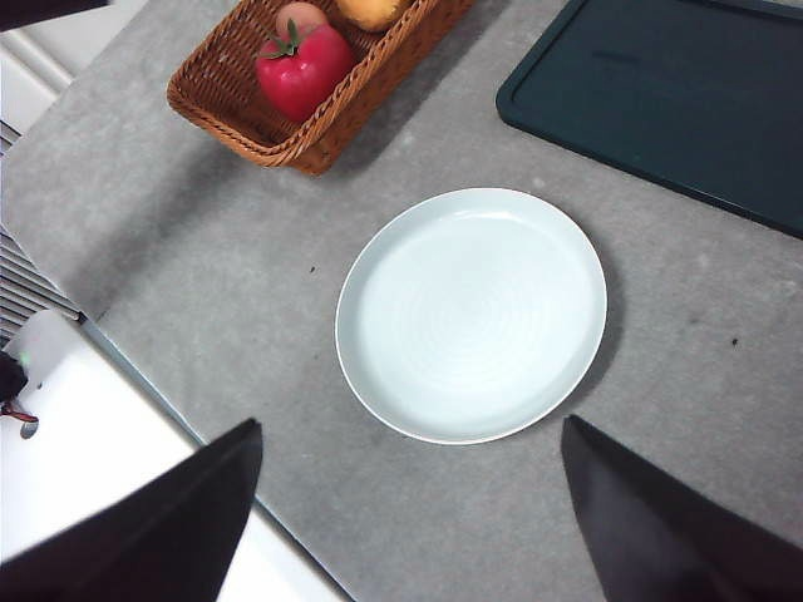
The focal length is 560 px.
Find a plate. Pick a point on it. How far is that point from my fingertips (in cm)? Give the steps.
Where the fingertips would meet: pixel (415, 435), depth ≈ 12.3 cm
Plate: pixel (469, 320), depth ≈ 38.8 cm
Ahead = object depth - fingertip depth = 38.8 - 12.3 = 26.5 cm
Right of the fingertips ≈ 3.9 cm
Down from the fingertips ≈ -1.5 cm
Distance = sqrt(ahead^2 + right^2 + down^2) = sqrt(26.5^2 + 3.9^2 + (-1.5)^2) = 26.8 cm
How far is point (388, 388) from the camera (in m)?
0.386
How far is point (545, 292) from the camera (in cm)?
37.7
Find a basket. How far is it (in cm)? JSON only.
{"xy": [213, 88], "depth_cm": 54.8}
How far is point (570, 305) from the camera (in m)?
0.367
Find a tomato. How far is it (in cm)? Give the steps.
Location: (299, 72)
Edge pixels: (269, 100), (333, 28)
Apparent span = sqrt((333 - 269)^2 + (100 - 28)^2) = 96 px
True span ≈ 8.2 cm
Distance = focal length * true span / apparent span = 560 * 8.2 / 96 = 47.8 cm
